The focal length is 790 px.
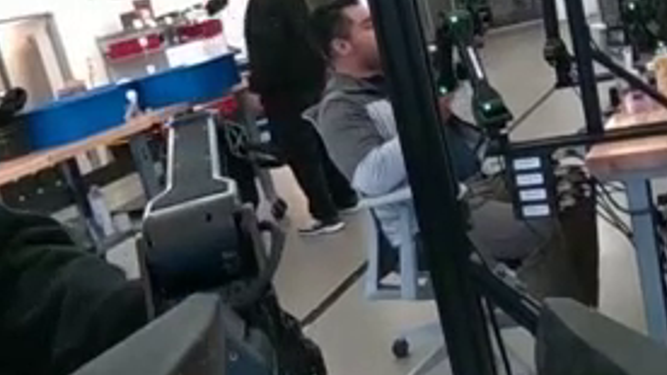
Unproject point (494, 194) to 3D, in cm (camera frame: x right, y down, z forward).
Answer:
(44.6, 2.1, 219.8)

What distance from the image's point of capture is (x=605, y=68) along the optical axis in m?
2.063

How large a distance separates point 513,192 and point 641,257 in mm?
374

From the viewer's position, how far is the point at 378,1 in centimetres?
69.1

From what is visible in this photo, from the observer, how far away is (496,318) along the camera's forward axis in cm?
80.5

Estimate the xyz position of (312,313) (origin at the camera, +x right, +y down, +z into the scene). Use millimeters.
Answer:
(-98, 588, 3667)

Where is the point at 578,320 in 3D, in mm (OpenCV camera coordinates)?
(30, 16, 96)

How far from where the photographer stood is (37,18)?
5159mm

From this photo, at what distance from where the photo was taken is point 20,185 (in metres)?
3.729

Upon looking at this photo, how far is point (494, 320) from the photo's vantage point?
0.799m

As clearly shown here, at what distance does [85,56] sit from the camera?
17.392 feet

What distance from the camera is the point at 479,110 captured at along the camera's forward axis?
2.074m

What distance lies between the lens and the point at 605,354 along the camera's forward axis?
0.285 ft
